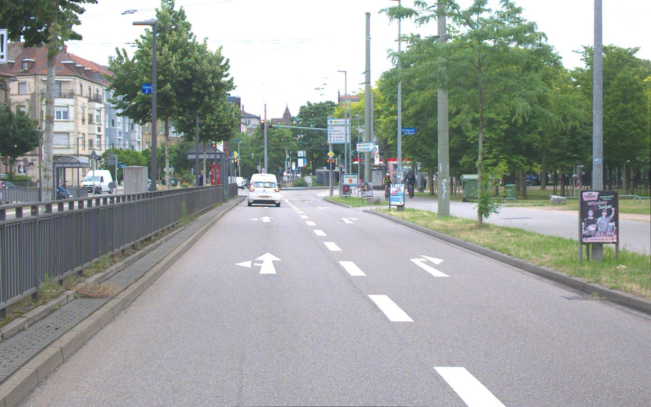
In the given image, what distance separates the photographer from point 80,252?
13.3 metres

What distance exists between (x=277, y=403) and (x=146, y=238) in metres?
12.8

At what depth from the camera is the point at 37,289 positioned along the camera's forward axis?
35.7 ft

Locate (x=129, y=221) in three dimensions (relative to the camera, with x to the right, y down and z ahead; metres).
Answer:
(-2.96, 0.34, 17.72)

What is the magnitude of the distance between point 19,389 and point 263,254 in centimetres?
1438

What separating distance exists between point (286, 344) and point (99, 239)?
521 centimetres

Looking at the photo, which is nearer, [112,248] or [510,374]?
[510,374]

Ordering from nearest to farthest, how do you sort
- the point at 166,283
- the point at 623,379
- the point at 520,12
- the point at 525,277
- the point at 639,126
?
the point at 623,379 < the point at 166,283 < the point at 525,277 < the point at 520,12 < the point at 639,126

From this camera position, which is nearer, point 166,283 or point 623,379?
point 623,379

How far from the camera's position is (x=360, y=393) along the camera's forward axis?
8.03m

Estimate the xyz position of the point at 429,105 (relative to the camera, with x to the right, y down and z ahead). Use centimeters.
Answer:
(620, -540, 6767)

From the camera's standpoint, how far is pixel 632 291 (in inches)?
588

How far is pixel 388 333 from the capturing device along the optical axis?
36.9 ft

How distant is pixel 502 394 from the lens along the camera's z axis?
8.12 meters

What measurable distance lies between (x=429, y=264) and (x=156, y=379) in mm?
12170

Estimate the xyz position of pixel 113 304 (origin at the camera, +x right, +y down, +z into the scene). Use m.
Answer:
(-2.19, 1.09, 12.13)

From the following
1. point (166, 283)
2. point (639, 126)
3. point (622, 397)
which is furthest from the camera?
point (639, 126)

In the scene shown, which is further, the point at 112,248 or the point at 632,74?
the point at 632,74

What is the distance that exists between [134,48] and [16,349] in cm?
2686

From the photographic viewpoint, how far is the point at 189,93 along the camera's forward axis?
110 ft

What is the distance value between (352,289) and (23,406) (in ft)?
28.6

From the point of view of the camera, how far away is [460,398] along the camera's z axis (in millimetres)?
7909

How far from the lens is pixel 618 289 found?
15299 mm
